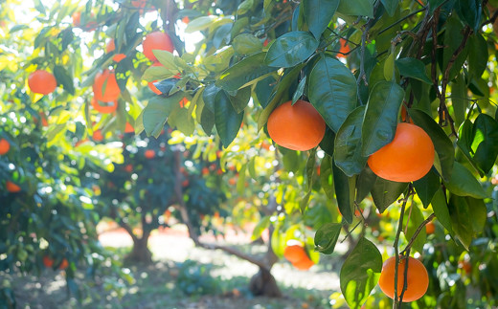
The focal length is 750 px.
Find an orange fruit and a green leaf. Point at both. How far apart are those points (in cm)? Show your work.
Orange fruit: at (404, 155), depth: about 88.2 cm
Green leaf: at (332, 91), depth: about 92.3 cm
Offset across the image: about 11.2 cm
Depth offset = 92.3 - 88.2 = 4.1 cm
Distance = sqrt(offset across the image^2 + depth offset^2) = sqrt(11.2^2 + 4.1^2) = 11.9 cm
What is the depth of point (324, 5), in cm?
96.3
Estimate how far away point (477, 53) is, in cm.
120.9
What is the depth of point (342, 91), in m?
0.923
